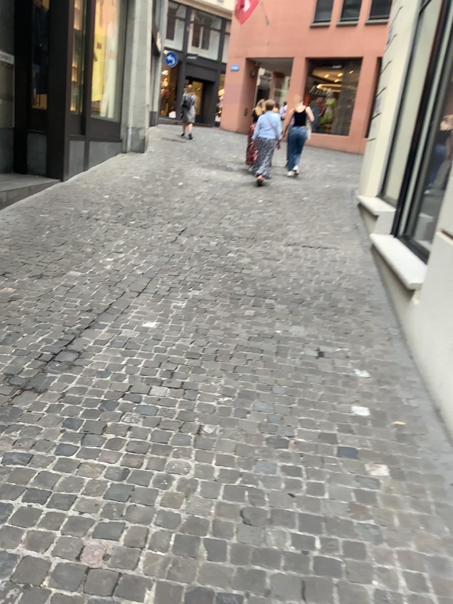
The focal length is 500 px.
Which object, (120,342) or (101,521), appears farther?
(120,342)

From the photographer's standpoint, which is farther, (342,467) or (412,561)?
(342,467)

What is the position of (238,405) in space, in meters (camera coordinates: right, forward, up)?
(0.07, 2.65, -0.59)

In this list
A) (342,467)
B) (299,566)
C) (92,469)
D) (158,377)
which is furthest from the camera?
(158,377)

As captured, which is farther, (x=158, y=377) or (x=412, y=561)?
(x=158, y=377)

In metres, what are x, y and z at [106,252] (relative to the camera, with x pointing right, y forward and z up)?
(-1.17, 4.90, 0.42)

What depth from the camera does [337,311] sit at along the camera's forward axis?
4.19m

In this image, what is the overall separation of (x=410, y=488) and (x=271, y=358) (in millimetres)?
1284

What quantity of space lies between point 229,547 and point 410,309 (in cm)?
252

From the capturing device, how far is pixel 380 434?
8.22 feet

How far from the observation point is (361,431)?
251 centimetres

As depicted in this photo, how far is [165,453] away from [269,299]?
89.3 inches

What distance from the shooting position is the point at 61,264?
176 inches

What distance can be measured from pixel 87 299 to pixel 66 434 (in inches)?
69.4

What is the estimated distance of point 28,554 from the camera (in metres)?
1.60

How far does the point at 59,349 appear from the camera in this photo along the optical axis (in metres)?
3.06

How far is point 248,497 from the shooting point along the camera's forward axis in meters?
1.98

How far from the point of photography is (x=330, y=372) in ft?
10.3

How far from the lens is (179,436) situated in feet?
7.64

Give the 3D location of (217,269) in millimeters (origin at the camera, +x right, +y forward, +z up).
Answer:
(-84, 4875, 257)

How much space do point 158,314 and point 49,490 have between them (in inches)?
78.0

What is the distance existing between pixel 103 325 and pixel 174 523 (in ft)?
6.21

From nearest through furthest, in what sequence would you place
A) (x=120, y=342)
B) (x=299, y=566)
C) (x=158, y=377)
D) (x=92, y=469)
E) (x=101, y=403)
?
(x=299, y=566) → (x=92, y=469) → (x=101, y=403) → (x=158, y=377) → (x=120, y=342)
